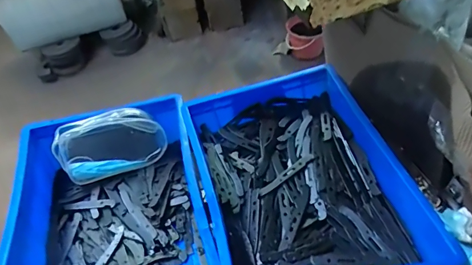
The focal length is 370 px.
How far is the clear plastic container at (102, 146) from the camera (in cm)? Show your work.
Endpoints: (57, 159), (163, 128)
True size ≈ 21.2 cm
Size in the image = sqrt((163 - 57)^2 + (159 - 128)^2) = 110 px
Depth = focal length * true size / size in the image = 370 * 21.2 / 110 = 71.3 cm
